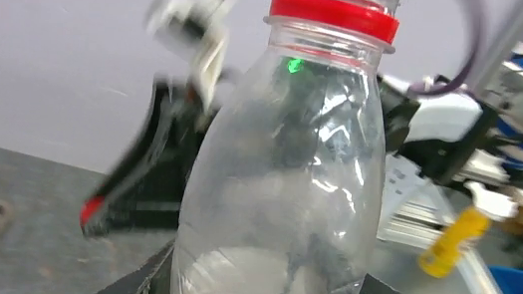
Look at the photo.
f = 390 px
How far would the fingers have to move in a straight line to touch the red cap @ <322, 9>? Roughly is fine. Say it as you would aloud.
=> Nine centimetres
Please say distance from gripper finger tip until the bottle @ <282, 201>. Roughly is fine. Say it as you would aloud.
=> Seven centimetres
